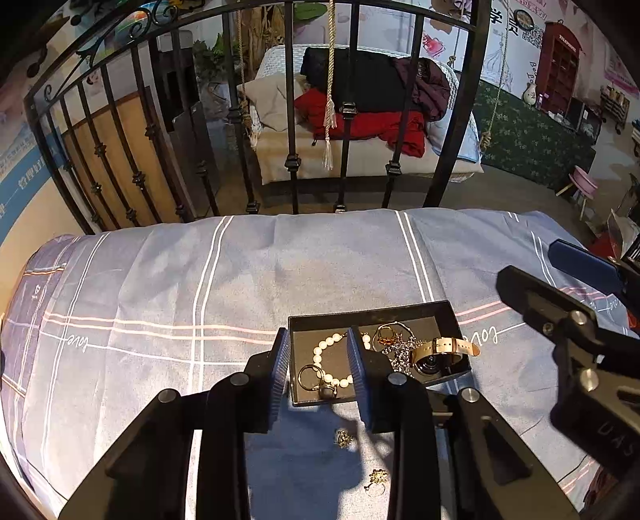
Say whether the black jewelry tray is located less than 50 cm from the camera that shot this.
Yes
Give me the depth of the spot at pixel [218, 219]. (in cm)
~40.4 cm
